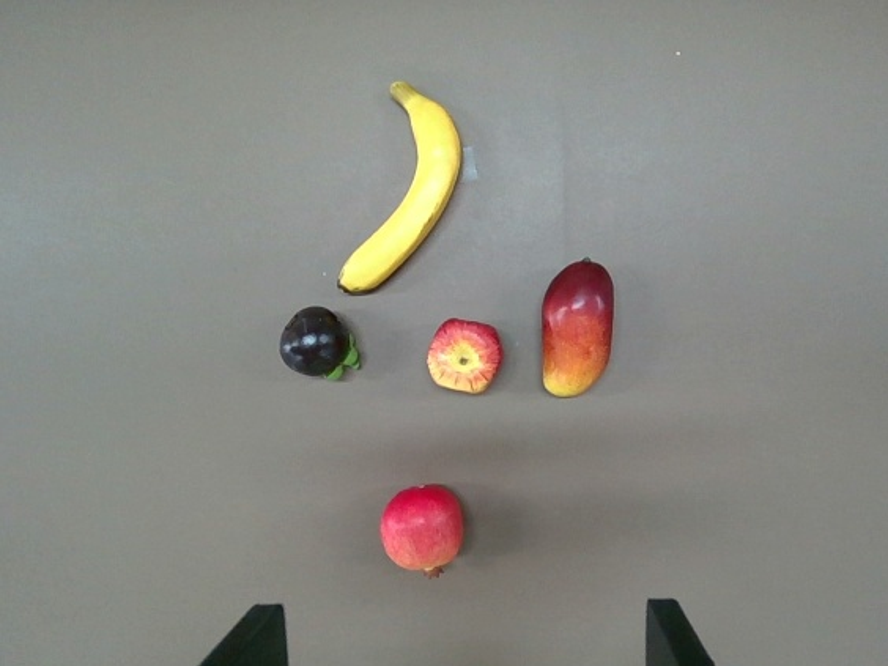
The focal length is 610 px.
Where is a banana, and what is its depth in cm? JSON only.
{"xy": [407, 227], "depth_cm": 52.6}
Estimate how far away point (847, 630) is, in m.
0.618
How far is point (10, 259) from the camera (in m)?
0.574
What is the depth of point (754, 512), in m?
0.600
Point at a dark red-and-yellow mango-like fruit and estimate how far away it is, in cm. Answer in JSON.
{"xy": [578, 303], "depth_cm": 51.8}
